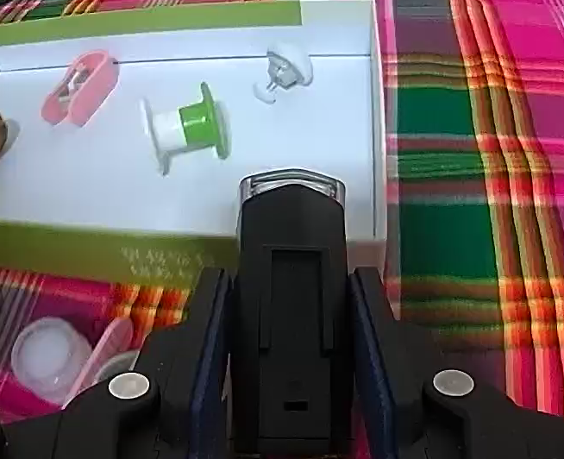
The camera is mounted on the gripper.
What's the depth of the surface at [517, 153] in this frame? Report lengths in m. 0.215 metres
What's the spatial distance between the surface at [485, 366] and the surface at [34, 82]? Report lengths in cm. 28.1 centimetres
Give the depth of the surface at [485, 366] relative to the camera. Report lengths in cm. 16.4 centimetres
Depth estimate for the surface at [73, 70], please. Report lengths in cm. 25.9 centimetres
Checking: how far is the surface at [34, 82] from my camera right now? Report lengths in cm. 28.6 centimetres
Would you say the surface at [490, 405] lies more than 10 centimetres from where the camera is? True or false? False
